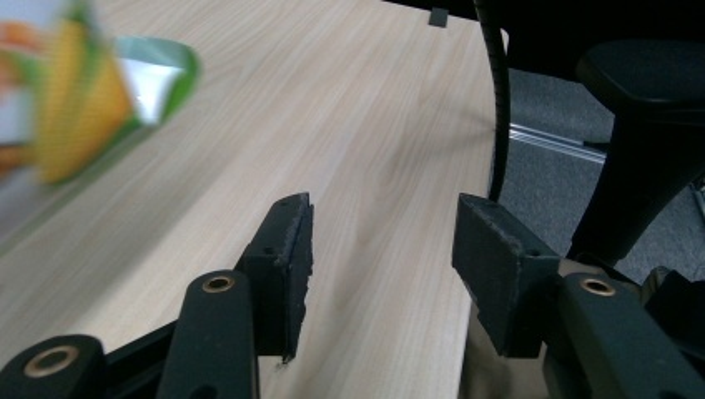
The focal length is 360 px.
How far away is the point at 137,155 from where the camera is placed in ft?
0.84

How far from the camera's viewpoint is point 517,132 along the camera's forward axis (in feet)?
4.51

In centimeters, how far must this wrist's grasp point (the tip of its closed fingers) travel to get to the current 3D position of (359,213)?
12.4

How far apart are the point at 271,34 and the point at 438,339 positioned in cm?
34.0

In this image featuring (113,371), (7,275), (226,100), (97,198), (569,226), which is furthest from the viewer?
(569,226)

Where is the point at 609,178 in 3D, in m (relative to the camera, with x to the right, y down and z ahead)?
(0.264, -0.022, 0.368)

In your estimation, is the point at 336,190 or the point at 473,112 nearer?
the point at 336,190

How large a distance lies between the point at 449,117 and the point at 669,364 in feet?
0.92

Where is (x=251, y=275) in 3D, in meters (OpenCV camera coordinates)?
(-0.020, 0.015, 0.073)

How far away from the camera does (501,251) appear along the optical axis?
0.261 ft

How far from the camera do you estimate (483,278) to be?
0.288ft

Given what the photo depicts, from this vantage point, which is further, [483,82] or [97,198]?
[483,82]

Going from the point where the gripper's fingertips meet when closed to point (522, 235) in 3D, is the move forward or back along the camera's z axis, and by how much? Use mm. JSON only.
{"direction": "back", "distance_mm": 34}

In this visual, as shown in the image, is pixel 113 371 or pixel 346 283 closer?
pixel 113 371

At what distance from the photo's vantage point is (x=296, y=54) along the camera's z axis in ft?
1.18

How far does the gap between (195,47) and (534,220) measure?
105.9 cm

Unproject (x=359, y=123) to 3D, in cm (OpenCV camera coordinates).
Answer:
(0.6, -6.2, 29.6)

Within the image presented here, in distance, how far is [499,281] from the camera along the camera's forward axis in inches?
3.15

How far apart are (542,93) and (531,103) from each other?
4.46 inches

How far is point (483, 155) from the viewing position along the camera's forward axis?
11.16 inches

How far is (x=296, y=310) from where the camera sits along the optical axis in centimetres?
8.1

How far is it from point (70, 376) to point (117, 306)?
0.17m

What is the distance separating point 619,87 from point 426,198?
0.17 meters

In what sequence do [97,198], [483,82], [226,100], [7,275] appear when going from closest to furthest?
1. [7,275]
2. [97,198]
3. [226,100]
4. [483,82]

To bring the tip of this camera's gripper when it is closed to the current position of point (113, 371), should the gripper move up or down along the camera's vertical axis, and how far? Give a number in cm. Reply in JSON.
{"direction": "down", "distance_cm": 2.2}

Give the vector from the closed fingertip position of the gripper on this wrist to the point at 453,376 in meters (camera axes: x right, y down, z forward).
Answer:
(0.040, 0.080, 0.063)

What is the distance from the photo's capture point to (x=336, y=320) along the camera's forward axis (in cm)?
19.1
